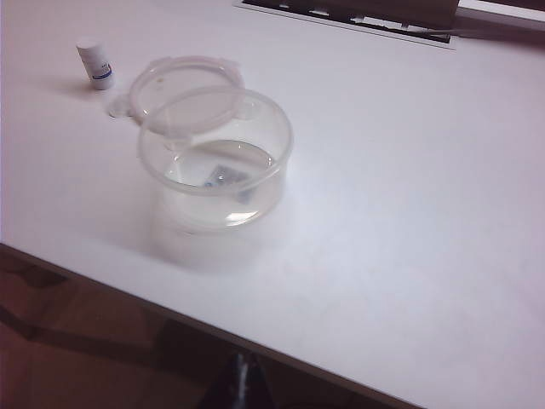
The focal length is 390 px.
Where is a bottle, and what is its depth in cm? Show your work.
Location: (97, 66)
Opposite edges: (85, 67), (106, 58)
Size in the image = sqrt((106 - 85)^2 + (67 - 58)^2) = 23 px
True size ≈ 3.1 cm
Distance = focal length * true size / size in the image = 390 * 3.1 / 23 = 52.6 cm
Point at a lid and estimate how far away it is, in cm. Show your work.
Location: (169, 77)
Opposite edges: (128, 97), (233, 62)
Size in the image = sqrt((233 - 128)^2 + (97 - 62)^2) = 111 px
True size ≈ 16.5 cm
Distance = focal length * true size / size in the image = 390 * 16.5 / 111 = 58.0 cm
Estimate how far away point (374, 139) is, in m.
0.497
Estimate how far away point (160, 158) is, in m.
0.432
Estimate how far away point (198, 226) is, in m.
0.413
